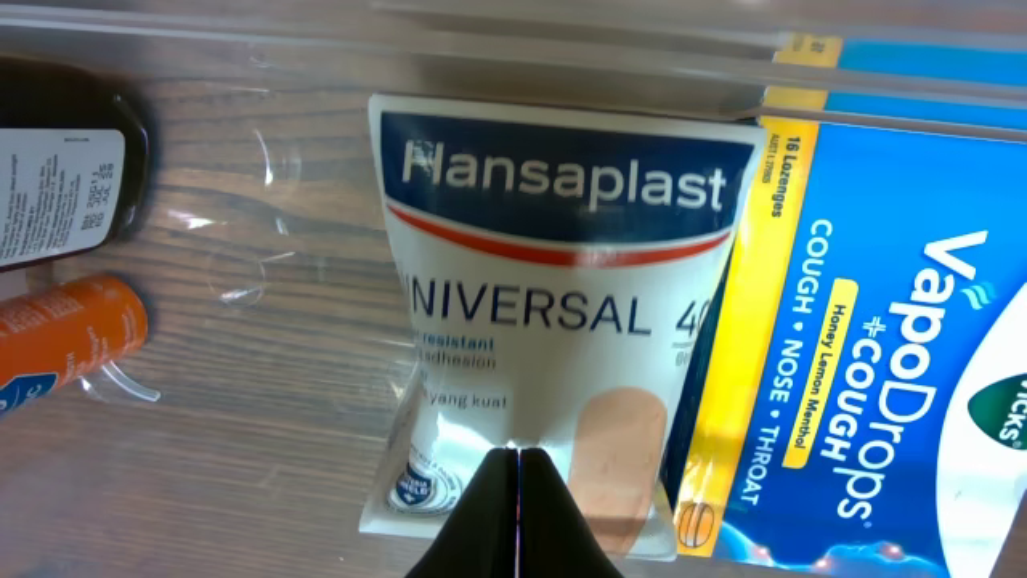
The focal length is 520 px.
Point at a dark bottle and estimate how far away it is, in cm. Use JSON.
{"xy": [76, 154], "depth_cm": 13.2}
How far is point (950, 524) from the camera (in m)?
0.124
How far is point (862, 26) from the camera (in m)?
0.129
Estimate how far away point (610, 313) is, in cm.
11.1
